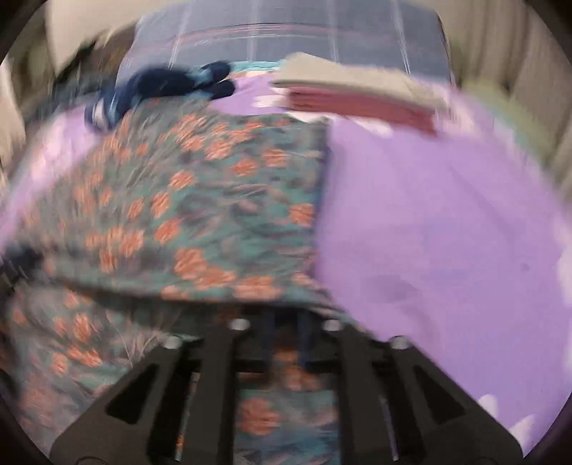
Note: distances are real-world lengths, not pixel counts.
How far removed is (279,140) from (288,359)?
0.160 m

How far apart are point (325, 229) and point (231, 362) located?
9.4cm

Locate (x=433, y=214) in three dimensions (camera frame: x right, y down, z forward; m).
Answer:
(0.108, -0.010, 0.135)

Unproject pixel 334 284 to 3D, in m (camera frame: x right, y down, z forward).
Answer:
(0.026, 0.030, 0.112)

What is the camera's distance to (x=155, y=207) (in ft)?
0.445

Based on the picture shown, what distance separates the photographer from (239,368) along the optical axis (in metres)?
0.067

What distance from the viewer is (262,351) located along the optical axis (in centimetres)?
7.1

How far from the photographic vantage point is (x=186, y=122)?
223mm

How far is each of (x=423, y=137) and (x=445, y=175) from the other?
0.070 m

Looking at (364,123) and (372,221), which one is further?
(364,123)

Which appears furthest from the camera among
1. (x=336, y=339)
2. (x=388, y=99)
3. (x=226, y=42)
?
(x=226, y=42)

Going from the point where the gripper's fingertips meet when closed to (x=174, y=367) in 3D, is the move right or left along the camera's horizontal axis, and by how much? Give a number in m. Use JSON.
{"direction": "left", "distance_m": 0.039}

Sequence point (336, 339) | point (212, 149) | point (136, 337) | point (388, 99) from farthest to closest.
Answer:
point (388, 99) > point (212, 149) > point (136, 337) > point (336, 339)

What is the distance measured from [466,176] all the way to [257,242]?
20.7 centimetres

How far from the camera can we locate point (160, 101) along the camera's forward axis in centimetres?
23.0

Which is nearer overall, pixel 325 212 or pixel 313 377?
pixel 313 377

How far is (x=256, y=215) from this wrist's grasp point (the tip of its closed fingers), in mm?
47

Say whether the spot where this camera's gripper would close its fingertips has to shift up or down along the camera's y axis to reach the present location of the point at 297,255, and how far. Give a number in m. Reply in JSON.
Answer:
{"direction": "up", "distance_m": 0.021}

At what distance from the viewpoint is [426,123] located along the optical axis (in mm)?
212

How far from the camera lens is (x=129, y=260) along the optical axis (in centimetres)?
11.5

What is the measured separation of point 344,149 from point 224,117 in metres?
0.137

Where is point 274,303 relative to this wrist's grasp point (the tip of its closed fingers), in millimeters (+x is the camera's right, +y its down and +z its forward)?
(-7, -3, -36)

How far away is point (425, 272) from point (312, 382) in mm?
89

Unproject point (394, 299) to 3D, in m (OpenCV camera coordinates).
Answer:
(0.059, 0.039, 0.104)

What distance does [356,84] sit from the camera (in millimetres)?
209

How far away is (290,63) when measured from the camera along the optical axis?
0.800 feet
